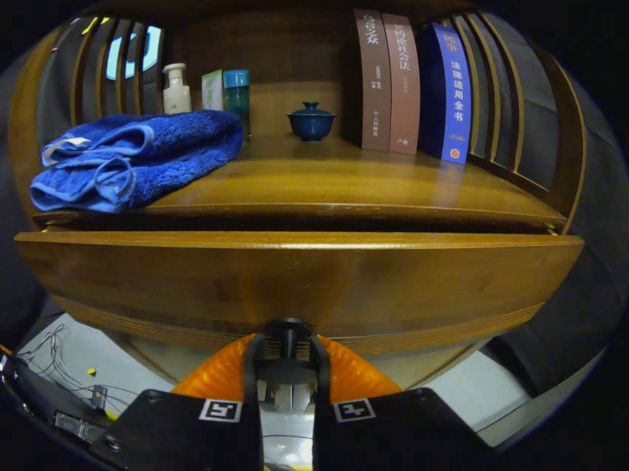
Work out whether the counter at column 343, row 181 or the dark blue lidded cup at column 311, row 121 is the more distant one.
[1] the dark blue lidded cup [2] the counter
[1] the dark blue lidded cup
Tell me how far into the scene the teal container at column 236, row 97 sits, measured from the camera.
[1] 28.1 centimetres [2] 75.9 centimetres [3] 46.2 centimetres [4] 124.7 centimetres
[1] 28.1 centimetres
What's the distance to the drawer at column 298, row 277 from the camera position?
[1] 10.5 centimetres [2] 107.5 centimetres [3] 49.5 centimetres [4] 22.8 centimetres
[1] 10.5 centimetres
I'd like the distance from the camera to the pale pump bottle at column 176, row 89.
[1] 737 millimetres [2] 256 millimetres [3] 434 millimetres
[2] 256 millimetres
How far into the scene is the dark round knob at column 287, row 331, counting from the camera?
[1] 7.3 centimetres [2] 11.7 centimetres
[2] 11.7 centimetres
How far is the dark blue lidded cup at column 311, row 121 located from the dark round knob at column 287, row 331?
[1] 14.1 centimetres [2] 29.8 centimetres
[2] 29.8 centimetres
